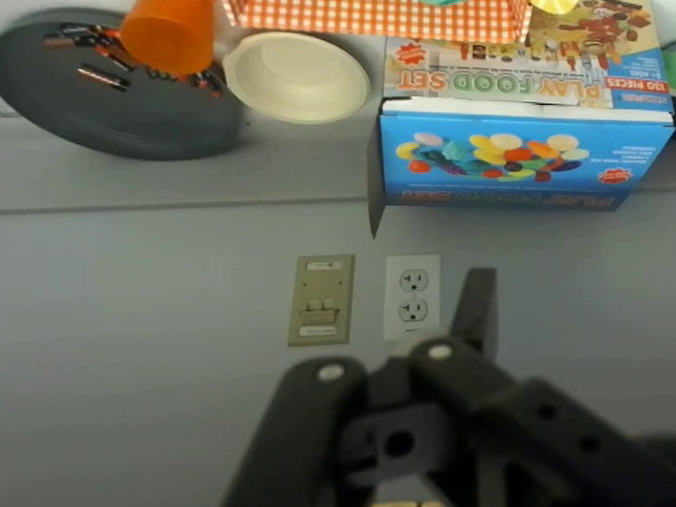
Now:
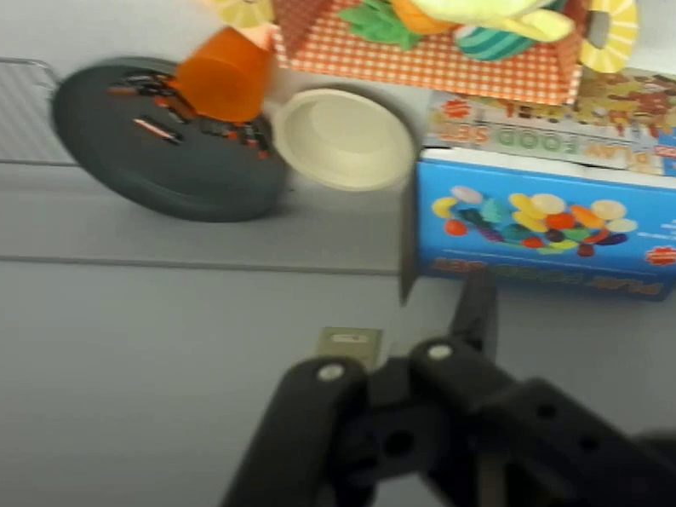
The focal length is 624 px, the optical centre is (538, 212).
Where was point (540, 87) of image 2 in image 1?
[492, 26]
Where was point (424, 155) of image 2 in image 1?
[384, 107]
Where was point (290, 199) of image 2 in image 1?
[247, 132]
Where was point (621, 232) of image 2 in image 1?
[575, 159]
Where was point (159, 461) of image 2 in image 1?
[170, 392]
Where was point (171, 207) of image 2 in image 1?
[127, 149]
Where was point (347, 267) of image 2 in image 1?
[316, 195]
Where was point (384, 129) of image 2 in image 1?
[336, 63]
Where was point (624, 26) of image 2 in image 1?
out of view
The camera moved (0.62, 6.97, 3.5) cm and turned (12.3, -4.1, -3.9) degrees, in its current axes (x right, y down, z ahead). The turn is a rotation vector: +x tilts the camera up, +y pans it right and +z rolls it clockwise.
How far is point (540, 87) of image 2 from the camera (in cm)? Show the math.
Match in image 1: (492, 26)
Lens distortion: small
Corrected for the turn = (492, 26) rotated by (-12.3, 4.1, 3.9) degrees = (546, 164)
Disparity in y = 164 - 87 = 77 px
Pixels from centre = 164 - 212 = -48 px
Depth = (focal length * move down - pixels from centre * move ahead) / disparity = (624 * 6.97 - (-48) * 3.5) / 77 = (4349.28 - (-168)) / 77 = 4517.28 / 77 = 58.7 cm
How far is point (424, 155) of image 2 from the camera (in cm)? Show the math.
Match in image 1: (384, 107)
Lens distortion: small
Corrected for the turn = (384, 107) rotated by (-12.3, 4.1, 3.9) degrees = (435, 234)
Disparity in y = 234 - 155 = 79 px
Pixels from centre = 234 - 212 = 22 px
Depth = (focal length * move down - pixels from centre * move ahead) / disparity = (624 * 6.97 - 22 * 3.5) / 79 = (4349.28 - 77) / 79 = 4272.28 / 79 = 54.1 cm
